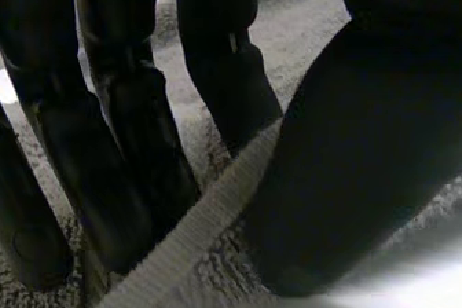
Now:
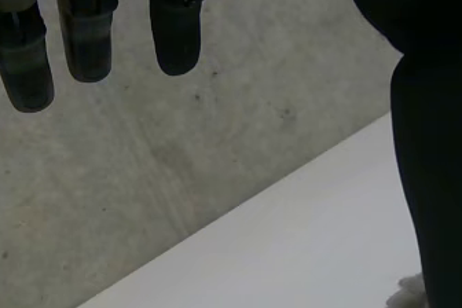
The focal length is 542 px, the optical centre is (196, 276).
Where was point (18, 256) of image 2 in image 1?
out of view
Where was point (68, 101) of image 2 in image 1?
out of view
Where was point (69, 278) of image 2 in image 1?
out of view
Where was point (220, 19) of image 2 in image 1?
out of view
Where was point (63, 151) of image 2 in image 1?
out of view
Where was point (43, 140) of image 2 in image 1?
out of view
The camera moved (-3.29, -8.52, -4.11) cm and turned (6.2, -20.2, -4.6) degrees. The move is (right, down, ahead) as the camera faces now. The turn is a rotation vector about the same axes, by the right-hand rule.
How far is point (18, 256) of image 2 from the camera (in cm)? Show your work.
In image 1: out of view, so can't triangulate
Estimated depth ≈ 64.2 cm
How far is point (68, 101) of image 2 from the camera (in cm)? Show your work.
In image 1: out of view, so can't triangulate
Estimated depth ≈ 63.6 cm
